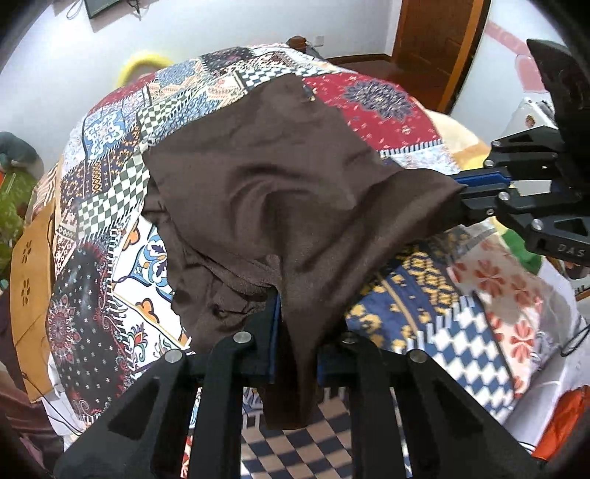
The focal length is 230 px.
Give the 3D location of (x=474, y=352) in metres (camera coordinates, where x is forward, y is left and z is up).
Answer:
(0.112, -0.132, -0.084)

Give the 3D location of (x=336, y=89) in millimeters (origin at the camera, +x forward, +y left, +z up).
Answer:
(311, -66, 244)

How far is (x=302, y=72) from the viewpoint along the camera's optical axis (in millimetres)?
326

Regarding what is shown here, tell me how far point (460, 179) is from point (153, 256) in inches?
11.12

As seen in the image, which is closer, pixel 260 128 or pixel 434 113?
pixel 260 128

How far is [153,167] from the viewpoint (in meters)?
0.212

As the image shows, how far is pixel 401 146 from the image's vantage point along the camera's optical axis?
0.271 m

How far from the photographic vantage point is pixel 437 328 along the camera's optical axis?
12.7cm

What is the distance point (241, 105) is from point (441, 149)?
0.291 meters

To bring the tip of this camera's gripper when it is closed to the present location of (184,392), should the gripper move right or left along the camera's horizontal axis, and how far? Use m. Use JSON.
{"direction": "left", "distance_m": 0.036}

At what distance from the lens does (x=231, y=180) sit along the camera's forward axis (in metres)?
0.176

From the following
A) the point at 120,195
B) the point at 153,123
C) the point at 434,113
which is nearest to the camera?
the point at 120,195

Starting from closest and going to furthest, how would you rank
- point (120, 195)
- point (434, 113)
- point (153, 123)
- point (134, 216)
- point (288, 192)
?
point (288, 192), point (134, 216), point (120, 195), point (434, 113), point (153, 123)

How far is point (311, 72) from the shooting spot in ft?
1.081

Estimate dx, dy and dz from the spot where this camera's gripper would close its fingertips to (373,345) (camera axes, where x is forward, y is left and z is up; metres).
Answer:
(-0.059, -0.028, -0.004)

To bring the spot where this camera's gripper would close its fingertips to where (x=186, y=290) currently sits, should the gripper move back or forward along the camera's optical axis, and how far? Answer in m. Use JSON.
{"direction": "forward", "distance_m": 0.020}

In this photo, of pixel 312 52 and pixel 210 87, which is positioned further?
pixel 312 52

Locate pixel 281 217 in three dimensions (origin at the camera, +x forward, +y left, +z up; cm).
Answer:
(15.1, 1.0, 1.3)

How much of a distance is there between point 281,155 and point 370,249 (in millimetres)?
113

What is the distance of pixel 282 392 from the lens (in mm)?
90

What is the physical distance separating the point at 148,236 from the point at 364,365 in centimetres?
24.8

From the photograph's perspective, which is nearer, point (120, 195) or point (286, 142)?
point (286, 142)

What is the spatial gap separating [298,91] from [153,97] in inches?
18.04

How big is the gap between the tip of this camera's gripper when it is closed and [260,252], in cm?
3.6

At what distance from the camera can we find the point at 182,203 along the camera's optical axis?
7.06 inches

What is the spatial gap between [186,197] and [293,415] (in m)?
0.180

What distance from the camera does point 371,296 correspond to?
14.6 cm
